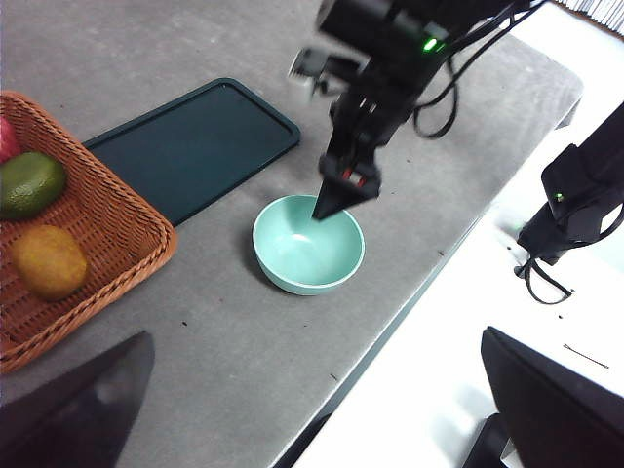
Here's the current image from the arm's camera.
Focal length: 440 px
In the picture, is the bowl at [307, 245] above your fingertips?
Yes
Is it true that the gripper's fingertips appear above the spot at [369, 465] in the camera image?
Yes
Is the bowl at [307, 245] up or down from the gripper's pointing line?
Down
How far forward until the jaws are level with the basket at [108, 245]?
Roughly 32.7 centimetres
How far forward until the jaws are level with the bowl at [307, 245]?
Roughly 37.4 centimetres
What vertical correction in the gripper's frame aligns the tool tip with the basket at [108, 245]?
10.2 centimetres down
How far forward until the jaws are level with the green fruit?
Roughly 31.9 centimetres
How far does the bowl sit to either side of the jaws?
1.5 centimetres left
